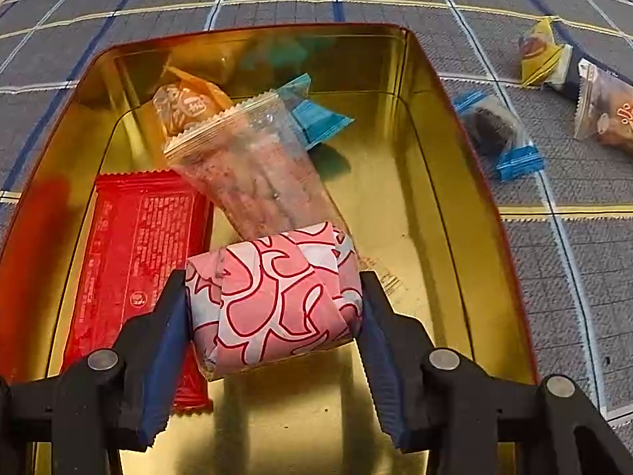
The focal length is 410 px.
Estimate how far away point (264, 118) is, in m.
0.179
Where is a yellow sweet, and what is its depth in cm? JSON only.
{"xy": [538, 54], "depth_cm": 22.6}
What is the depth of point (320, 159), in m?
0.210
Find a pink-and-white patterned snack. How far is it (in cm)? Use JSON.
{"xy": [274, 301], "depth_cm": 10.0}
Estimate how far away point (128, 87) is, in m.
0.226
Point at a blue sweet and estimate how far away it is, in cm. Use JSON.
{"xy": [318, 121], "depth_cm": 19.6}
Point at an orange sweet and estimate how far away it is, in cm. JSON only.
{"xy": [188, 107], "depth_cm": 19.2}
